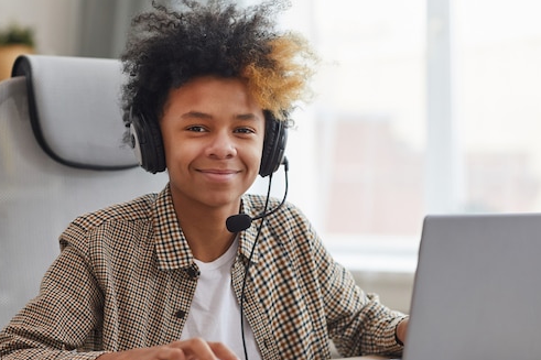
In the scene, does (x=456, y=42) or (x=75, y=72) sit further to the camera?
(x=456, y=42)

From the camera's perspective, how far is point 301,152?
2.78m

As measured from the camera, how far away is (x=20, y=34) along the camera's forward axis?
312cm

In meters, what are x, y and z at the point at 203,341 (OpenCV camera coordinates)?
(-0.07, 0.17, 0.99)

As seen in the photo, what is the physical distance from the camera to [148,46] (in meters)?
1.40

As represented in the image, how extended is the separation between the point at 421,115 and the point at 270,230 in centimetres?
143

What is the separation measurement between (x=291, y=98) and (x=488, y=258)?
0.46 meters

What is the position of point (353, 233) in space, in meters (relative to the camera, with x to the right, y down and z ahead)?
(0.26, 0.17, 3.02)

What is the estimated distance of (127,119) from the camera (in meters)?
1.47

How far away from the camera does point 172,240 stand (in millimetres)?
1352

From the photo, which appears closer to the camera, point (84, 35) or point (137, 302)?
point (137, 302)

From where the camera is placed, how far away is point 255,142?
1.36 meters

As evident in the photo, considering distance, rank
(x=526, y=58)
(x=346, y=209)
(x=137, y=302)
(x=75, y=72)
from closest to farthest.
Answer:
(x=137, y=302) < (x=75, y=72) < (x=526, y=58) < (x=346, y=209)

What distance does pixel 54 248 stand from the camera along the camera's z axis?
1563mm

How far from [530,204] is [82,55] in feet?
5.30

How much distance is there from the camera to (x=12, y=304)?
1.49m

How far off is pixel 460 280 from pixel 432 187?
5.72ft

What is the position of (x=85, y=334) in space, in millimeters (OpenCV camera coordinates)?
(-244, 203, 1233)

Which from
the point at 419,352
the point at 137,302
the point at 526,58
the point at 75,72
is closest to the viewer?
the point at 419,352

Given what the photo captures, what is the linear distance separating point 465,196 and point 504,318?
1688 millimetres

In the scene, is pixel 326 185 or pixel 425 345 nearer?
pixel 425 345

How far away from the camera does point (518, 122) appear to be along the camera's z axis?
102 inches

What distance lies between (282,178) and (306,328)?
4.55ft
